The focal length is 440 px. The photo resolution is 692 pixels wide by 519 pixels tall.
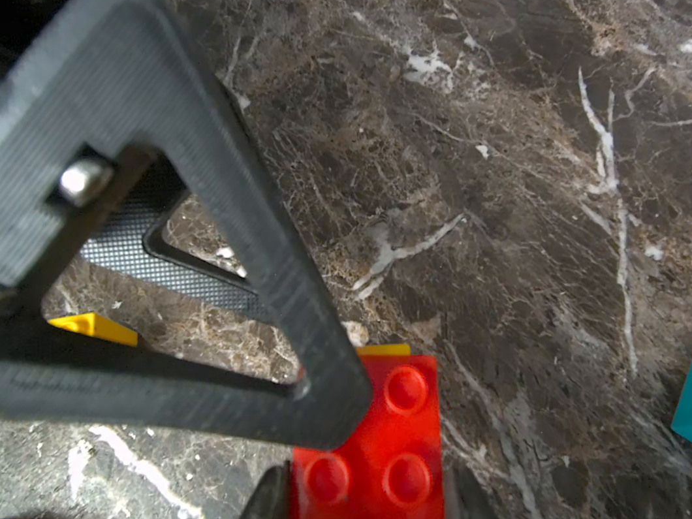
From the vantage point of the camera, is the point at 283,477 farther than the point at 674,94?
No

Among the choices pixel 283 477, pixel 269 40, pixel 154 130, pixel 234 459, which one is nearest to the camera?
pixel 154 130

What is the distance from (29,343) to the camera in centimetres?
7.1

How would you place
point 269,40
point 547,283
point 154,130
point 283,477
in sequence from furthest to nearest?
point 269,40
point 547,283
point 283,477
point 154,130

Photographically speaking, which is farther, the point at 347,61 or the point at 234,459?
the point at 347,61

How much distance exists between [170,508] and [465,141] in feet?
0.73

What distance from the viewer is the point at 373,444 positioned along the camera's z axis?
9.9cm

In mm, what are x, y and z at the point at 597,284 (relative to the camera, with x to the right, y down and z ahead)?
(128, 12, 220)

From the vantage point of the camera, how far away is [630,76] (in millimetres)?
260

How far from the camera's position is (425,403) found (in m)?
0.10

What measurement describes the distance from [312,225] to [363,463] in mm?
148

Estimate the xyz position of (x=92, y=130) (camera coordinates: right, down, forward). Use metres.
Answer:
(-0.033, -0.016, 0.057)

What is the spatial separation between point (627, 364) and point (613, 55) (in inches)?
7.04

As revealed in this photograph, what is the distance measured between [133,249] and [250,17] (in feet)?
0.65

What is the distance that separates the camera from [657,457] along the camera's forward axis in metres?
0.19

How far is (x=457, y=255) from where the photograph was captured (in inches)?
8.88

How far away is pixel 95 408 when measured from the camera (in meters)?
0.07

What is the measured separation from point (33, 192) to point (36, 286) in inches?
0.63

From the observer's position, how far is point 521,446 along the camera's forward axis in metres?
0.20

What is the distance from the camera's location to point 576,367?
0.680 feet

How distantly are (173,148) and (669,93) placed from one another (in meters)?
0.30

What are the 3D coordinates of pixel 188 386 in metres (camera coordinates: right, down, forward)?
(-0.027, 0.020, 0.076)

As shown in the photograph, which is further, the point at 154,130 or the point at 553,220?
the point at 553,220
